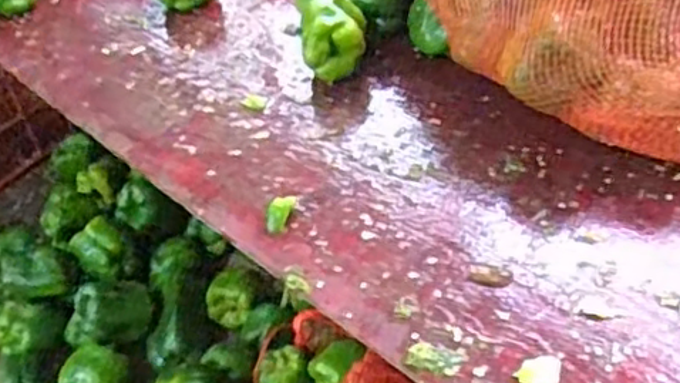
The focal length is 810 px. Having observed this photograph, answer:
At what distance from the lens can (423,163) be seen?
71.5cm

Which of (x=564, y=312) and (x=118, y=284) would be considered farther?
(x=118, y=284)

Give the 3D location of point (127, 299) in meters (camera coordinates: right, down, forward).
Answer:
(-0.245, 0.125, 0.940)

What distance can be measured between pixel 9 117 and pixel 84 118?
438 millimetres

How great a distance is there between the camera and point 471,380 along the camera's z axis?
1.811 feet

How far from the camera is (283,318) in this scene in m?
0.954

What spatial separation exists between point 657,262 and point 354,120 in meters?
0.308

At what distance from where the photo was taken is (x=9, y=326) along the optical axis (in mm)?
963

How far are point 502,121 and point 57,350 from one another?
0.587 m

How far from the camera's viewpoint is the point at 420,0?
802mm

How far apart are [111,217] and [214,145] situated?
0.314 meters

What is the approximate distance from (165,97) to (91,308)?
27.2cm

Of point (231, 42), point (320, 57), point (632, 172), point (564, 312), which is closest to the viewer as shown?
point (564, 312)

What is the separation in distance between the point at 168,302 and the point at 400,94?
15.05 inches

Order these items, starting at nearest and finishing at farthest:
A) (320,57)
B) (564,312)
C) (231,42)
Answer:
(564,312)
(320,57)
(231,42)

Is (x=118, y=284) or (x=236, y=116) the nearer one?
(x=236, y=116)

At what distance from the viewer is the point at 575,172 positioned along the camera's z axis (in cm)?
68.6

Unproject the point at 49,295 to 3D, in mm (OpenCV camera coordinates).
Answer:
(-343, 123, 965)

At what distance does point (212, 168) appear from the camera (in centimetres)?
74.8

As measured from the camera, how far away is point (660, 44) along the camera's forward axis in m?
0.633

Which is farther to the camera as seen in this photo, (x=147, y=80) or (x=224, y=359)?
(x=224, y=359)

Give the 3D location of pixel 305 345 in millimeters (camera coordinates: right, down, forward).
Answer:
(-41, 179, 941)

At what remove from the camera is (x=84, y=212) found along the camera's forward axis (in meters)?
1.011
